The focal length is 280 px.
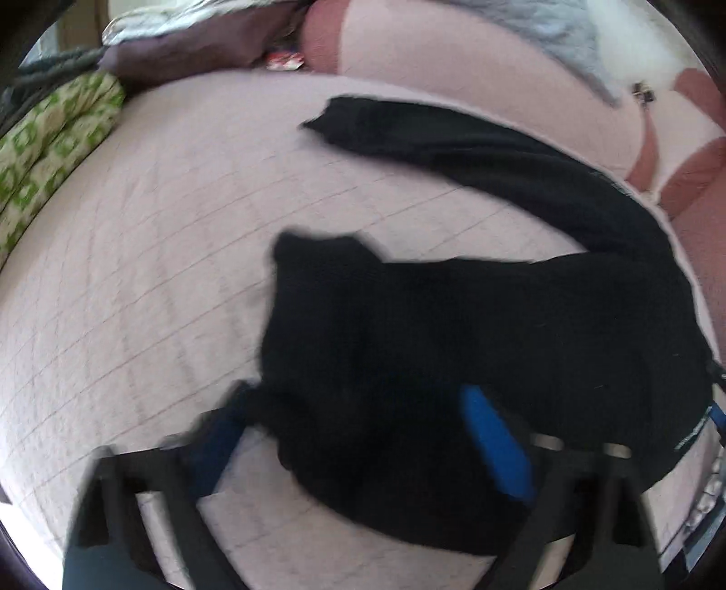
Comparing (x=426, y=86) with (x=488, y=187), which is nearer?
(x=488, y=187)

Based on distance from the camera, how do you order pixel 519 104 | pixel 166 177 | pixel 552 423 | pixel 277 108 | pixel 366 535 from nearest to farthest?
pixel 366 535 → pixel 552 423 → pixel 166 177 → pixel 277 108 → pixel 519 104

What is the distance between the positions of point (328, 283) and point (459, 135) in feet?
0.665

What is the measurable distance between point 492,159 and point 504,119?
0.300 meters

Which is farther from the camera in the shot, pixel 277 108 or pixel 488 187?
pixel 277 108

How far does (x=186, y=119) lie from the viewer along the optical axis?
23.7 centimetres

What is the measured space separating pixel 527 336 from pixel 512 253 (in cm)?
6.4

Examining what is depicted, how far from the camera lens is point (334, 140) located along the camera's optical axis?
0.209 m

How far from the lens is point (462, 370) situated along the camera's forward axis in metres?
0.117

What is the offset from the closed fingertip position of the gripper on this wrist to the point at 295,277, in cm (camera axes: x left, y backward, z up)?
(3.2, -0.4, 4.8)

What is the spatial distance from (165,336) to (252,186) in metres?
0.116

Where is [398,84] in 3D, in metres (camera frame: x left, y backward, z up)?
(-0.065, -0.379, 0.389)

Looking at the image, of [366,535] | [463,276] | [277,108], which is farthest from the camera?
[277,108]

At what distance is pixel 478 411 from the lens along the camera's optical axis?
0.290 feet

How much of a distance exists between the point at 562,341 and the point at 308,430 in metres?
0.143

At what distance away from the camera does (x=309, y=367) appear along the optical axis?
0.108m

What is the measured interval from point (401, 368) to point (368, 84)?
423mm

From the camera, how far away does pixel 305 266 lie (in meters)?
0.139

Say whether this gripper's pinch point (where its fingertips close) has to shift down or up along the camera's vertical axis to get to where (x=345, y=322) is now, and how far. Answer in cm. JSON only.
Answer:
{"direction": "up", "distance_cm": 2.7}

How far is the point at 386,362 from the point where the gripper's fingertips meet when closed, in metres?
0.022

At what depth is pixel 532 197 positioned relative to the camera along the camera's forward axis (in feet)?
0.651

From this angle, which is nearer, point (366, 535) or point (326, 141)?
point (366, 535)

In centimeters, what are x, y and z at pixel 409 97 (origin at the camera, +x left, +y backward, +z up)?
(-6.8, -30.7, 28.8)

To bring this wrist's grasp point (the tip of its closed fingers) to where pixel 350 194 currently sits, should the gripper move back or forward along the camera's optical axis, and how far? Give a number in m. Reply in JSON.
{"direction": "forward", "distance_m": 0.045}

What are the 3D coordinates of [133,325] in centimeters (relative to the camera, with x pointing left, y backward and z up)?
(12.3, -11.2, -1.2)

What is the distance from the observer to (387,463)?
9.4 centimetres

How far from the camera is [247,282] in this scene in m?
0.134
